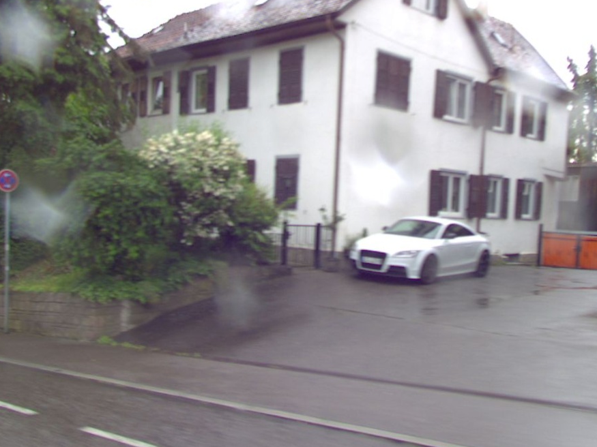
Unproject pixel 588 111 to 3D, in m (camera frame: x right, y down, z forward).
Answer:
(15.78, -5.93, 37.10)

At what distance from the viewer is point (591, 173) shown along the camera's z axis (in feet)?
100.0

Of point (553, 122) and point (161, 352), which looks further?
point (553, 122)

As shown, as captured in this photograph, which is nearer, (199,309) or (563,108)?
(199,309)

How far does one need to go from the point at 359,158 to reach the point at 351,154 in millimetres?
311

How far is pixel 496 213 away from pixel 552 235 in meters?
3.02

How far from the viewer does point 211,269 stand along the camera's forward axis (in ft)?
43.4

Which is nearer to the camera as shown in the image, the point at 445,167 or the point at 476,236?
the point at 476,236

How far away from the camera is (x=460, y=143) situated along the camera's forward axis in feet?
63.6

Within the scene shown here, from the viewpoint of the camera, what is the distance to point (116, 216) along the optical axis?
1144 cm

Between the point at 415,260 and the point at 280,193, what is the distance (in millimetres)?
4698

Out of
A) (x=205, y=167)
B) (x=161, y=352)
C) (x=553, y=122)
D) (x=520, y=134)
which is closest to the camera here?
(x=161, y=352)

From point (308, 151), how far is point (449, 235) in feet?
13.3

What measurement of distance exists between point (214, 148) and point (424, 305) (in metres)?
4.82

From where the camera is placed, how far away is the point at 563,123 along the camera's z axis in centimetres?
2400

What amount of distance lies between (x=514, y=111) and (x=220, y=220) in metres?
12.4

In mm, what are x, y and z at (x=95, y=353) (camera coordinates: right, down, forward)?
(-3459, 2180, 11617)

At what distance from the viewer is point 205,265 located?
13.1m

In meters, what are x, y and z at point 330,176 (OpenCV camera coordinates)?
(0.75, -1.06, 16.04)

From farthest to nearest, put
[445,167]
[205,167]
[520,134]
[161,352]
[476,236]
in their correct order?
[520,134] → [445,167] → [476,236] → [205,167] → [161,352]

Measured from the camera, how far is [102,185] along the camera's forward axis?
11.3 m

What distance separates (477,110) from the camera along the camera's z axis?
64.7ft

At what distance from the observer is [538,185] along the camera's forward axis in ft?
75.0
